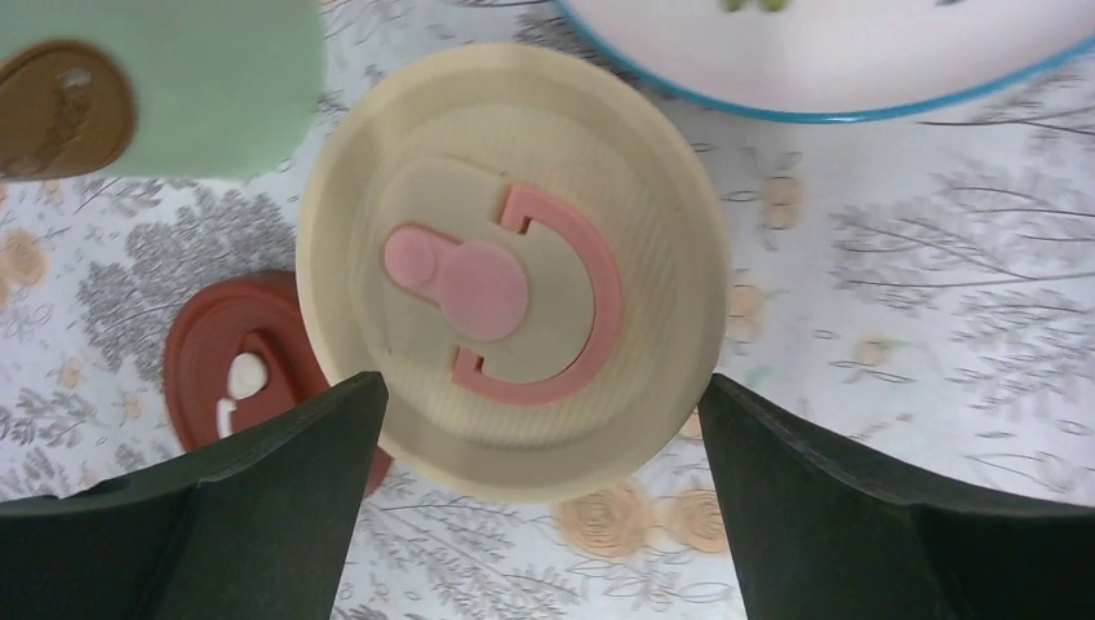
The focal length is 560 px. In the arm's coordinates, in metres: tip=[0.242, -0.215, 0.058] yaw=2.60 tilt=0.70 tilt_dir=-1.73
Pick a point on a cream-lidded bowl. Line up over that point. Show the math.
Cream-lidded bowl: at (514, 252)
Where the gripper would land: (542, 385)
Gap right in the image ≈ -0.003 m
Gap up in the image ≈ 0.037 m
Image right, in the arm's axes = (cos(yaw), sin(yaw)) = (cos(2.60), sin(2.60)) = (-0.857, 0.516)
Image up, in the arm's axes = (-sin(yaw), cos(yaw)) = (-0.516, -0.857)
Move = gap right * image right + gap up * image up = -0.003 * (-0.857, 0.516) + 0.037 * (-0.516, -0.857) = (-0.017, -0.033) m
Target = tip + move = (0.242, -0.215) + (-0.017, -0.033) = (0.225, -0.248) m
Distance to move = sqrt((-0.017)^2 + (-0.033)^2) = 0.037 m
Lined up before moving (within 0.02 m)? 0.037 >= 0.02, so no
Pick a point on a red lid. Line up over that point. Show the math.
Red lid: at (238, 319)
Where the gripper would land: (542, 385)
Gap right in the image ≈ -0.148 m
Gap up in the image ≈ -0.003 m
Image right, in the arm's axes = (cos(yaw), sin(yaw)) = (cos(2.60), sin(2.60)) = (-0.857, 0.516)
Image up, in the arm's axes = (-sin(yaw), cos(yaw)) = (-0.516, -0.857)
Move = gap right * image right + gap up * image up = -0.148 * (-0.857, 0.516) + (-0.003) * (-0.516, -0.857) = (0.128, -0.074) m
Target = tip + move = (0.242, -0.215) + (0.128, -0.074) = (0.370, -0.289) m
Distance to move = sqrt(0.128^2 + (-0.074)^2) = 0.148 m
Lined up before moving (within 0.02 m)? 0.148 >= 0.02, so no
